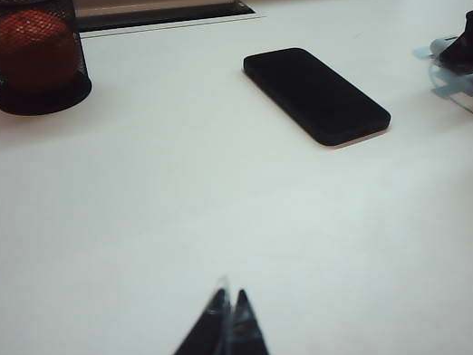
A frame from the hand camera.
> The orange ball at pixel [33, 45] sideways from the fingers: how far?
Probably 18.3 centimetres left.
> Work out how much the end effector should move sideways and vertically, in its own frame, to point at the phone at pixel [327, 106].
The alignment correction needed for the phone at pixel [327, 106] in the gripper frame is 6.0 centimetres right and 7.7 centimetres down.
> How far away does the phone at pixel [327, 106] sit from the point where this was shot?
That's 38.1 centimetres.
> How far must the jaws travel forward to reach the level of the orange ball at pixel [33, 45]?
It's 26.0 centimetres.
